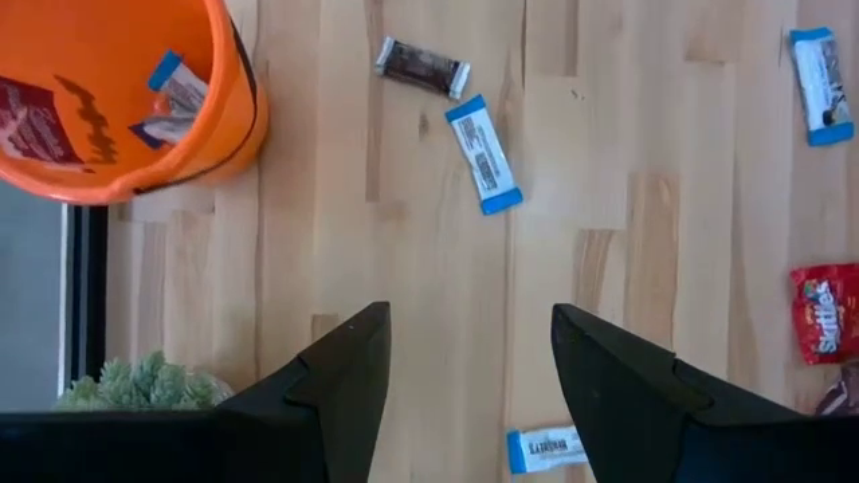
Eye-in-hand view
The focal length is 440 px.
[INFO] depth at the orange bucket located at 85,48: 12.3 in
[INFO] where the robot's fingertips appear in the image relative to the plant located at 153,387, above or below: above
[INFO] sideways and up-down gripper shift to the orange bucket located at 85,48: left: 10.4 in, then up: 3.3 in
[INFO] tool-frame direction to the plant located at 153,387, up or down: down
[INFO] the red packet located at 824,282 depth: 13.7 in
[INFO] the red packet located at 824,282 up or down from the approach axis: down
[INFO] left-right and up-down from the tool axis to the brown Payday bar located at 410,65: left: 1.2 in, then up: 2.9 in
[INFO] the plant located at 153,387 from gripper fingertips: 11.2 in
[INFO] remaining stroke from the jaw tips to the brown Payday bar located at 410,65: 11.7 in
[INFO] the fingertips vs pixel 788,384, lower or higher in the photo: higher
